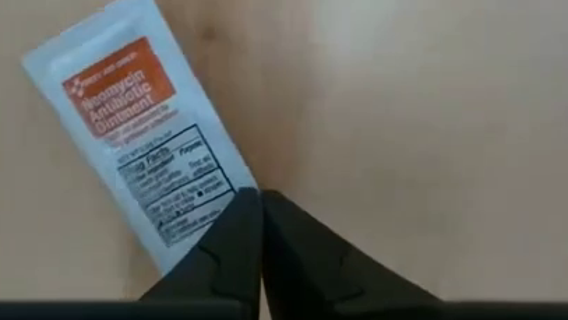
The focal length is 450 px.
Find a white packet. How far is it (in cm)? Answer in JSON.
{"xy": [194, 218], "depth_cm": 10.9}
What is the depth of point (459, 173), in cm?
11.6
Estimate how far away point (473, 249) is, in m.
0.119
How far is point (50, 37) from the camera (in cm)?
10.3
